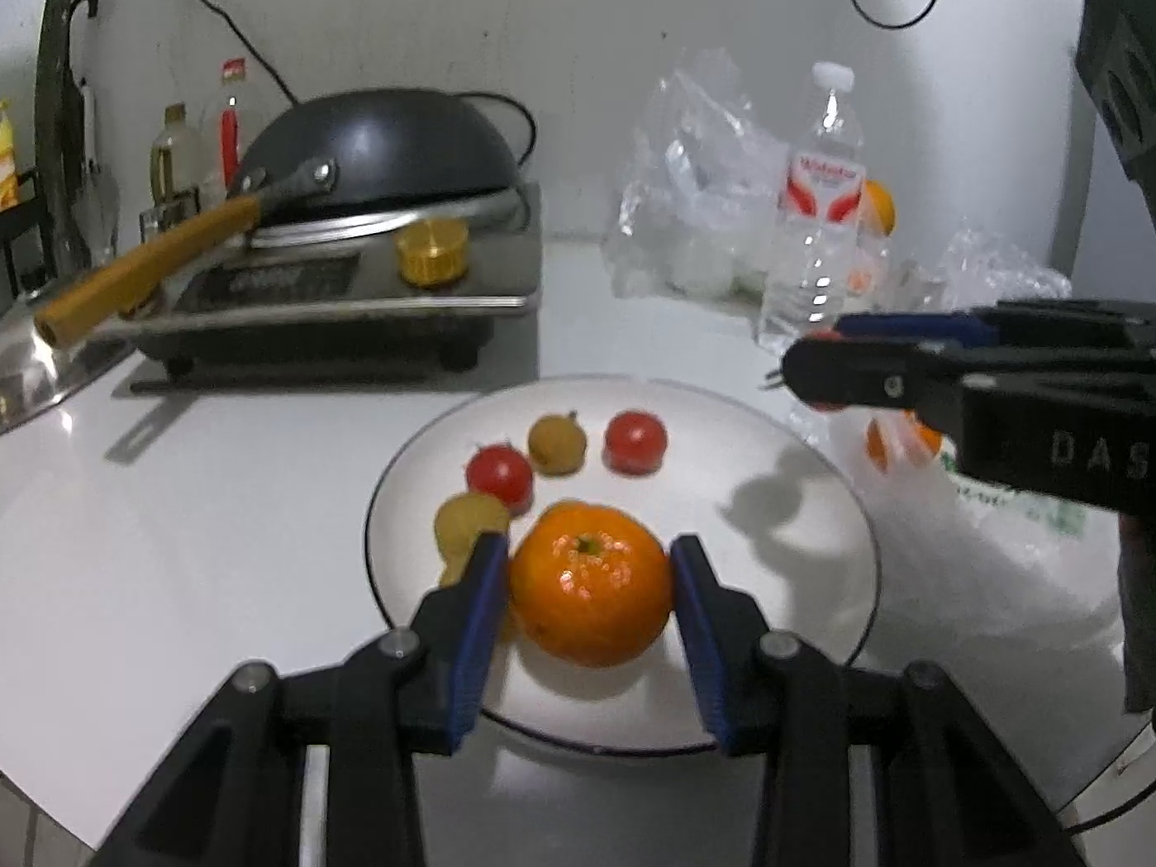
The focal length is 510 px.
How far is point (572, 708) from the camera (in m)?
0.13
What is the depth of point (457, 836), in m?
0.10
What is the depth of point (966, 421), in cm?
7.2
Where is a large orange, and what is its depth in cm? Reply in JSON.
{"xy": [590, 576], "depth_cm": 10.4}
